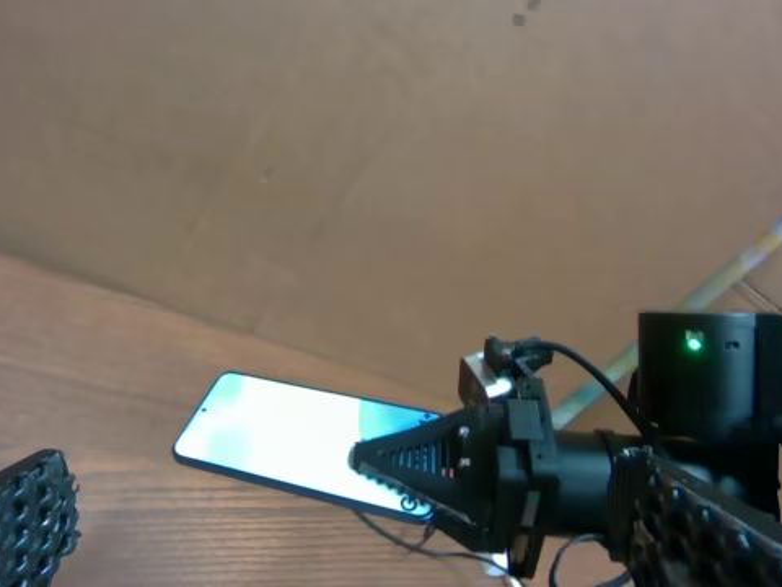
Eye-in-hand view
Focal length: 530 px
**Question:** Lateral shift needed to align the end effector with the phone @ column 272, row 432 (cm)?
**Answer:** left: 3.7cm

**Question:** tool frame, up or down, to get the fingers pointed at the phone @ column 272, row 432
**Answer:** down

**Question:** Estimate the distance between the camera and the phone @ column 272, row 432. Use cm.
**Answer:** 32.4cm

